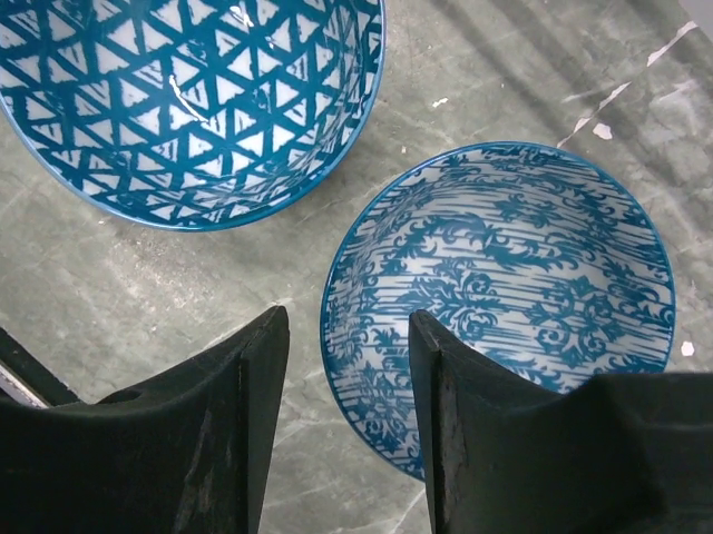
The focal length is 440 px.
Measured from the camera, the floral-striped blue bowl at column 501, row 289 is 18.6 centimetres away.
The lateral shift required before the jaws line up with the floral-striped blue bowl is 6.1 centimetres to the right.
